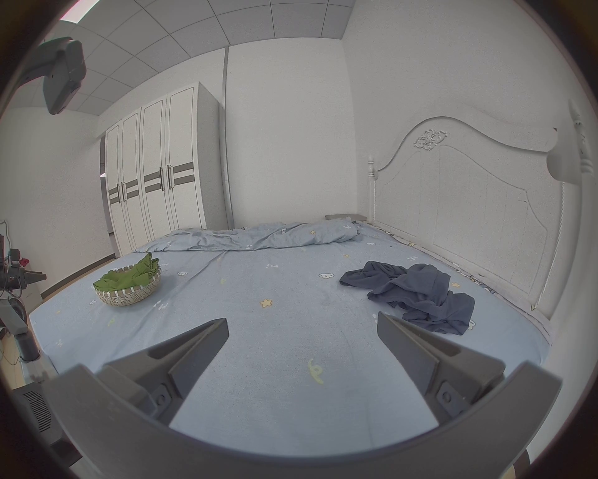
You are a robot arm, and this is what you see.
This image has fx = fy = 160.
Can you tell how far pixel <243, 279> is from the camera? Give it in cm. Tell me briefly.
Somewhere near 56.3 centimeters.
i need the depth for pixel <185, 231>
Give it in cm. Tell me briefly.
116.7 centimeters or so.
Pixel <178, 139> — depth? Give it in cm. Tell me briefly.
116.6 centimeters, roughly.
What's the spatial distance between pixel <320, 386> and pixel <161, 224>? Give it in cm. Tell me briefly.
195.6 centimeters or so.
Pixel <187, 180> — depth? Give it in cm. Tell me briefly.
Maybe 128.9 centimeters.
Tell me the distance from the viewpoint to pixel <302, 201>. Give it in cm. Tell me briefly.
186.7 centimeters or so.
Tell me how far it is between pixel <302, 201> and pixel <185, 231>. Give it in cm. Tell me briefly.
I'd say 127.0 centimeters.
